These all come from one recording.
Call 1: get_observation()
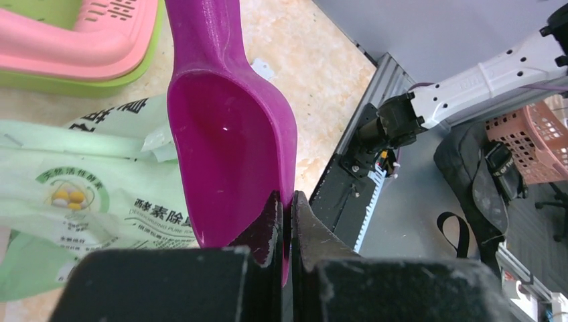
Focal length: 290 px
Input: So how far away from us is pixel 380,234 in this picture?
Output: ~577 mm
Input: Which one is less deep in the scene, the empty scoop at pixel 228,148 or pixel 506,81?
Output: the empty scoop at pixel 228,148
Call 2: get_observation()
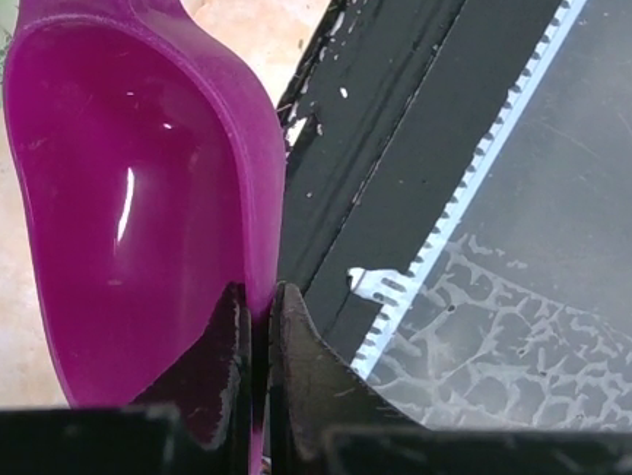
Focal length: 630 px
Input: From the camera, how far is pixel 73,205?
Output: ~145 mm
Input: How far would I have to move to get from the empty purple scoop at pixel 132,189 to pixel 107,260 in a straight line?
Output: ~19 mm
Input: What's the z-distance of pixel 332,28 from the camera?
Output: ~364 mm
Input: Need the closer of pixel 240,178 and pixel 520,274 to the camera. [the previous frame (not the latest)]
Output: pixel 240,178
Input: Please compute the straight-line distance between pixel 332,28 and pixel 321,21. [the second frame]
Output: ~7 mm
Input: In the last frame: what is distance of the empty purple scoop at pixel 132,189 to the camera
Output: ~153 mm
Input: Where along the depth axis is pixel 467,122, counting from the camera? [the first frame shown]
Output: ~804 mm
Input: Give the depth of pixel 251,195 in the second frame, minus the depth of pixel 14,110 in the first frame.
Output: -221 mm
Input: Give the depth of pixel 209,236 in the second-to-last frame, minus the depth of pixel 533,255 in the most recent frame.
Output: -269 mm
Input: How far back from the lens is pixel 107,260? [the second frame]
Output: ~154 mm
